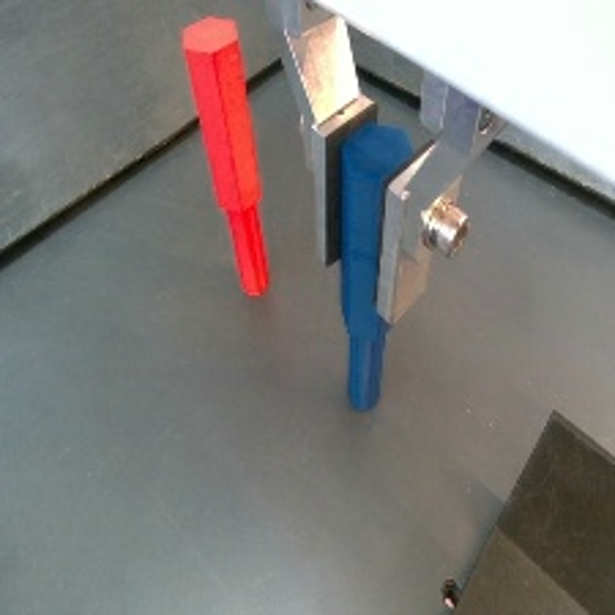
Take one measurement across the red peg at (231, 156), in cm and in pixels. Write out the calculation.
True size ≈ 2.1 cm
Edges: (208, 161), (256, 152)
Apparent size = √((256 − 208)² + (161 − 152)²) = 49 px
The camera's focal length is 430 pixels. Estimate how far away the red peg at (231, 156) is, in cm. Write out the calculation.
Depth = focal length × true size / apparent size = 430 × 2.1 / 49 = 18.4 cm
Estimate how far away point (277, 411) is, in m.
0.200
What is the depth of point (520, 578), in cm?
15.8
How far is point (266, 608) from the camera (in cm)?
16.1
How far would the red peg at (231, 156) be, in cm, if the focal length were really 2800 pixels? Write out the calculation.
Depth = focal length × true size / apparent size = 2800 × 2.1 / 49 = 120.0 cm
